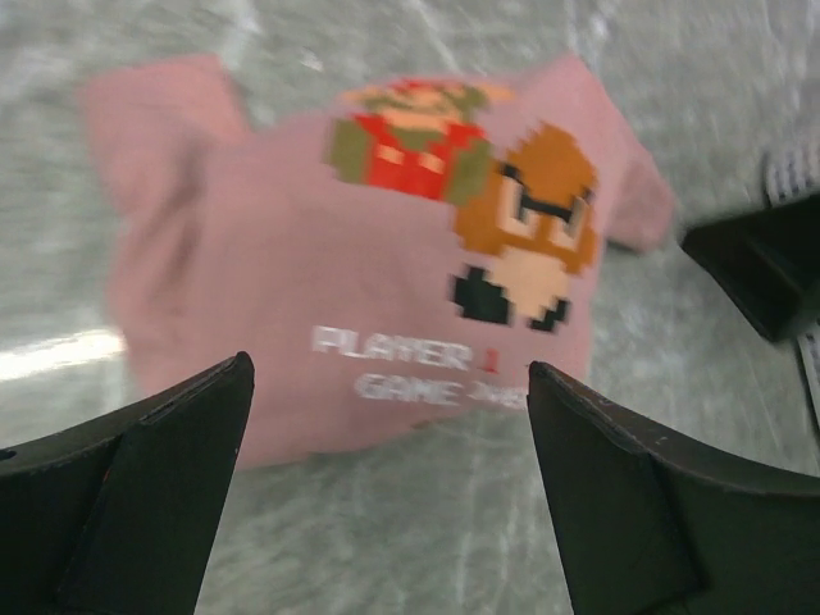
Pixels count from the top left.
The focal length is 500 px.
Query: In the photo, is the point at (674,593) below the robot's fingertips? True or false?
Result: True.
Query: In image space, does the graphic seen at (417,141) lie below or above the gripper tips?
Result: Above.
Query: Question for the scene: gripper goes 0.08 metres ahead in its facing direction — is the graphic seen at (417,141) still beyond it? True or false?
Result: True.
